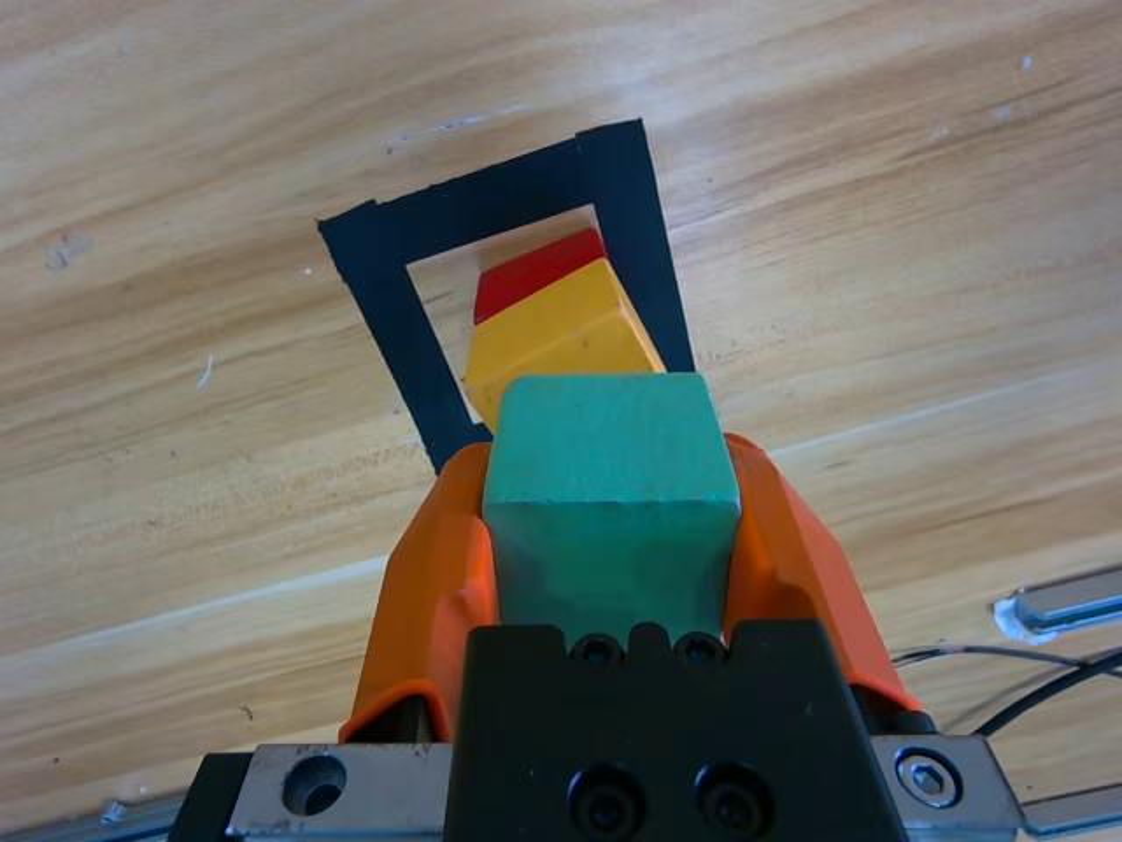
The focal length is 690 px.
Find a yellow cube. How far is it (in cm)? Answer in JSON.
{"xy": [579, 325], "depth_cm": 14.9}
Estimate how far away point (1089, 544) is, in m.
0.300
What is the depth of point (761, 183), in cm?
21.1
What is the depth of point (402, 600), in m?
0.100
